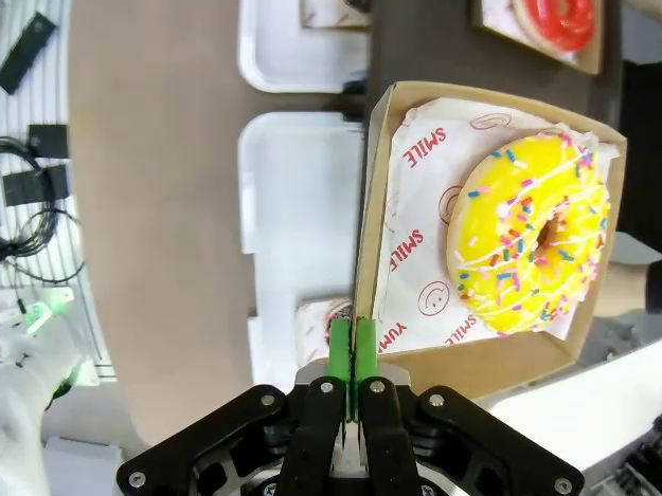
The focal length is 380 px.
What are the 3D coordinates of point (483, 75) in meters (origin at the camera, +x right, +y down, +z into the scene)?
(0.126, -0.144, 0.280)

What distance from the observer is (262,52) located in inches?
16.83

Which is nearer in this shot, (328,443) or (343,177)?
(328,443)

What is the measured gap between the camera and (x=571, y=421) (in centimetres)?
86.6

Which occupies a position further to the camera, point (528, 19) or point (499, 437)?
point (528, 19)

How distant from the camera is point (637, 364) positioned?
0.87 metres

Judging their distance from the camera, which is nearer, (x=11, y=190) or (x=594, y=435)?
(x=11, y=190)

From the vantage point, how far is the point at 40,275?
59.6 centimetres

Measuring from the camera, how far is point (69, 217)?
22.75 inches

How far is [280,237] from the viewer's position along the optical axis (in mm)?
514

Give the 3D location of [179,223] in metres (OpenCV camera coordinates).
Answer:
(-0.203, -0.033, 0.489)

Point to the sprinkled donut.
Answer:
(534, 240)

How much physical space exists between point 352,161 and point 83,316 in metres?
0.59

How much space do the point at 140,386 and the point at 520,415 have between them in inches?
32.49

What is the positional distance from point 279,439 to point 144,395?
58.2 centimetres

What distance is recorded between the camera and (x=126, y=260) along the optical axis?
1.605 ft

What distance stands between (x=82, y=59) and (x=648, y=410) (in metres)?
1.90

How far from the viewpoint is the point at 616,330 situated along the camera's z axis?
199.8 centimetres
